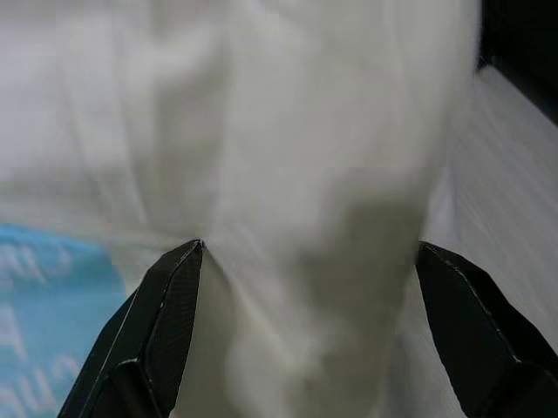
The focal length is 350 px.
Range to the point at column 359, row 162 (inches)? ~3.6 inches
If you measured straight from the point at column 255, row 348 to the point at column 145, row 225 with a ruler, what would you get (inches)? ~2.0 inches
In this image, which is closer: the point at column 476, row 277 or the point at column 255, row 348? The point at column 476, row 277
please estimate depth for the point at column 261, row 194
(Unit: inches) ~3.8 inches
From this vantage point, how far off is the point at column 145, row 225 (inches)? ~4.0 inches
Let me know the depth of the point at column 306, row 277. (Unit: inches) ~4.2 inches
